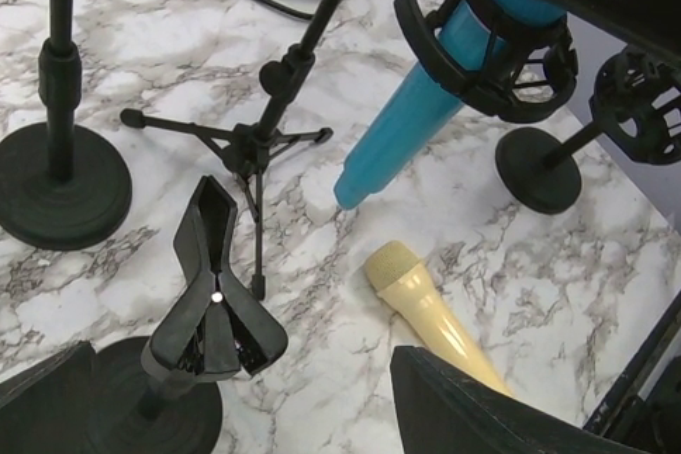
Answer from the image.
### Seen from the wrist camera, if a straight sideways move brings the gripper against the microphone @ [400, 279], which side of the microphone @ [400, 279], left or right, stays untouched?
Right.

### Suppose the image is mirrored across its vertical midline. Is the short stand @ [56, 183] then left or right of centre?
Right.

